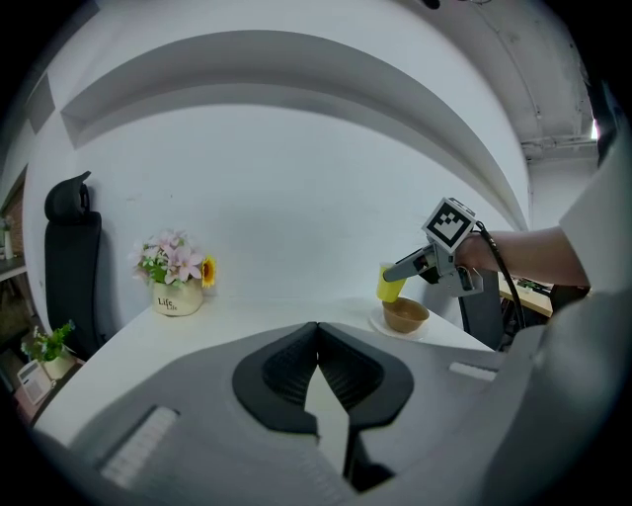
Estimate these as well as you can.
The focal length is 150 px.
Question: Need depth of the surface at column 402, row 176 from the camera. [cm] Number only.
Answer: 45.8

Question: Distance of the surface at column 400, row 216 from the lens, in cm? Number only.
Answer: 48.3

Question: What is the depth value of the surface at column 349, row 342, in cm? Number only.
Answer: 7.7

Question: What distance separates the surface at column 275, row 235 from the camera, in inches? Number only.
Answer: 15.6

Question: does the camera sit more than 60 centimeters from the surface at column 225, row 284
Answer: no

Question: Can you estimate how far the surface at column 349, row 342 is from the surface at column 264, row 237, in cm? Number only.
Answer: 36.3

